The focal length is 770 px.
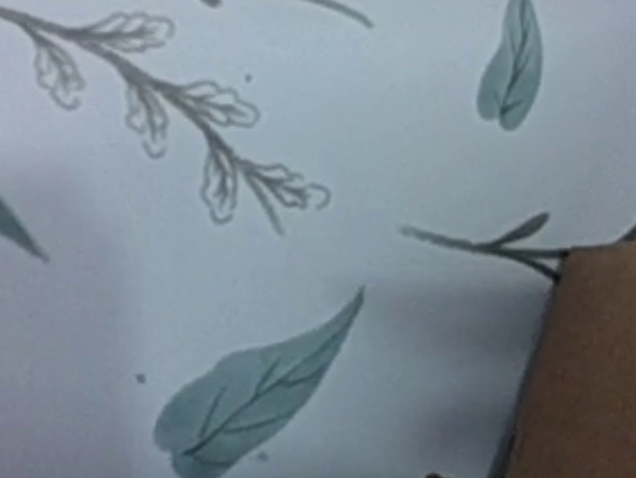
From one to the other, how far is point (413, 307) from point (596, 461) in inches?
1.25

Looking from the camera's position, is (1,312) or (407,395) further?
(407,395)

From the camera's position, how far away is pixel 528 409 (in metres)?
0.108

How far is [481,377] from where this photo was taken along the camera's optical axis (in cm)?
10.8

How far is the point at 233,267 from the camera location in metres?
0.092

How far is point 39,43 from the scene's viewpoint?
81 millimetres

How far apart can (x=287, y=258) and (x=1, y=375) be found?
0.121 feet

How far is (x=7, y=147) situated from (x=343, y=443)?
5.5 centimetres

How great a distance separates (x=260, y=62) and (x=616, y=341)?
0.059 m

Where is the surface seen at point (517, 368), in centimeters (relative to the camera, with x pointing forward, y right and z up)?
(11.1, 2.9, -1.9)

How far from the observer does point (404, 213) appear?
101 mm

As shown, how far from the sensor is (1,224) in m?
0.080

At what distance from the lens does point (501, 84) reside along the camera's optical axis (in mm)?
108

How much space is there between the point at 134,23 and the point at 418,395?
61mm

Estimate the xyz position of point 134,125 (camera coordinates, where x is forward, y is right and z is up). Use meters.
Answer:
(0.086, -0.021, 0.013)

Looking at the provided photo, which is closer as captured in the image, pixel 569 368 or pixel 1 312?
pixel 1 312

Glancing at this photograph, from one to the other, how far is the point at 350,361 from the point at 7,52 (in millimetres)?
56

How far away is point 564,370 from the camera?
10.4cm

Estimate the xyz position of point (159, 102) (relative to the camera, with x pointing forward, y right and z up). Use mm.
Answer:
(87, -19, 16)

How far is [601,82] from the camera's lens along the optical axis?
0.116 metres

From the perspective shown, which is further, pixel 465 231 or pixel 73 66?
pixel 465 231
